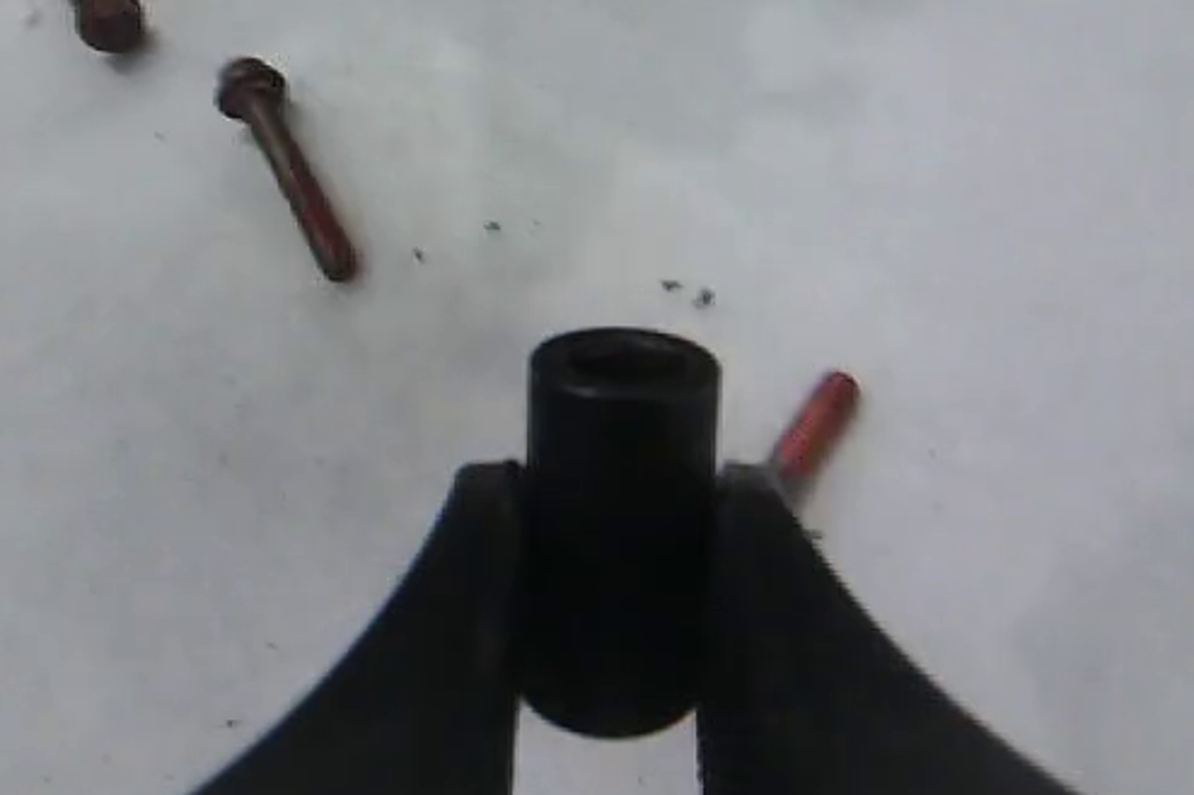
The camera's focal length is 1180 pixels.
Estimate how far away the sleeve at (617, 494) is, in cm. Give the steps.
True size ≈ 3.8 cm
Opposite edges: (606, 738), (625, 330)
Size in pixels = sqrt((625 - 606)^2 + (738 - 330)^2) = 408 px
Distance from the camera = focal length * true size / size in pixels = 1180 * 3.8 / 408 = 11.0 cm
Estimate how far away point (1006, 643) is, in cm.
25.0
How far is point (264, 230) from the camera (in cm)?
32.4
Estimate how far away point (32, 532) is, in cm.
29.3
